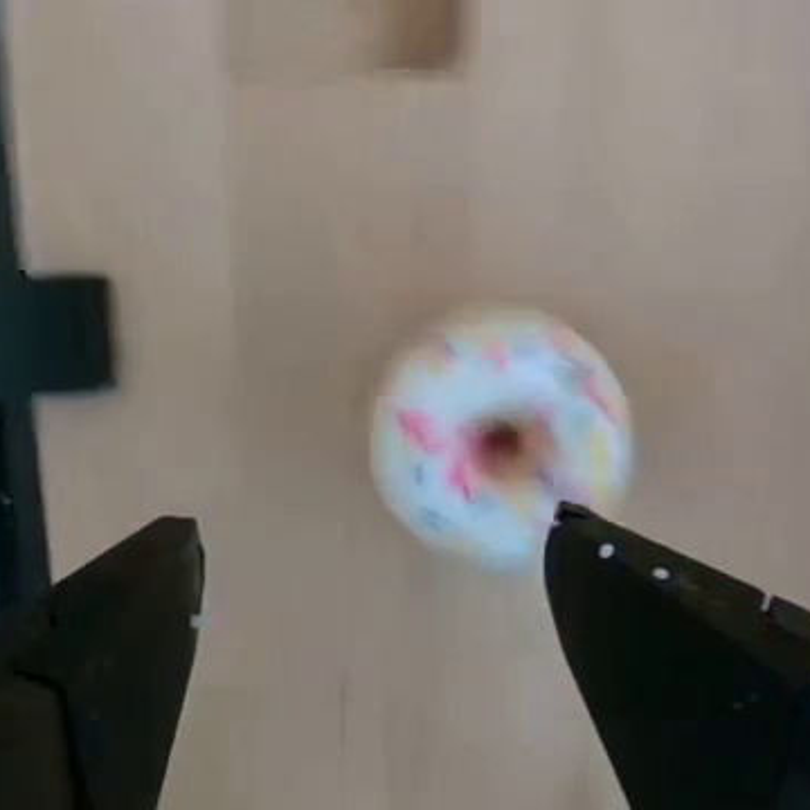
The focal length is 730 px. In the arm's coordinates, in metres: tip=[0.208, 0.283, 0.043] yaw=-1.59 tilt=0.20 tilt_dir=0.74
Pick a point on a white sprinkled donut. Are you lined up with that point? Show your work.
White sprinkled donut: at (500, 435)
Going straight down, the gripper lands at: (383, 472)
Offset right in the picture ≈ 0.022 m
Offset up in the picture ≈ 0.008 m
Picture right, in the arm's axes = (cos(yaw), sin(yaw)) = (cos(-1.59), sin(-1.59)) = (-0.019, -1.000)
Picture up, in the arm's axes = (-sin(yaw), cos(yaw)) = (1.000, -0.019)
Move = offset right · picture right + offset up · picture up = 0.022 · (-0.019, -1.000) + 0.008 · (1.000, -0.019) = (0.008, -0.022) m
New position = tip + move = (0.208, 0.283) + (0.008, -0.022) = (0.216, 0.261) m
Distance to move = √(0.008² + (-0.022)²) = 0.023 m
Lined up (within 0.02 m)? 0.023 ≥ 0.02, so no
